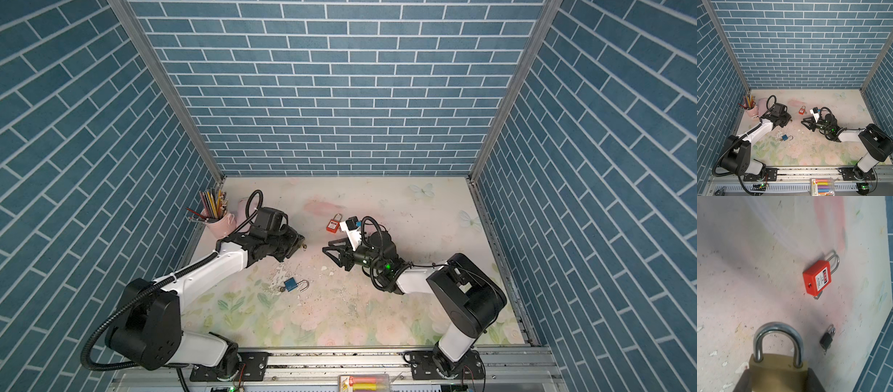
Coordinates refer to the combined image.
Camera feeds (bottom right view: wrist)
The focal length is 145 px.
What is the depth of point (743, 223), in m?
0.157
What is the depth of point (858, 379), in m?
0.675
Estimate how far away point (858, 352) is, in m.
0.535
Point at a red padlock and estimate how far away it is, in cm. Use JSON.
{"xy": [817, 279], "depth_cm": 23.2}
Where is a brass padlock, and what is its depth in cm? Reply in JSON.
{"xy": [777, 372], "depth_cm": 8.5}
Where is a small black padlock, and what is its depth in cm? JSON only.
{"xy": [826, 340], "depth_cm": 32.5}
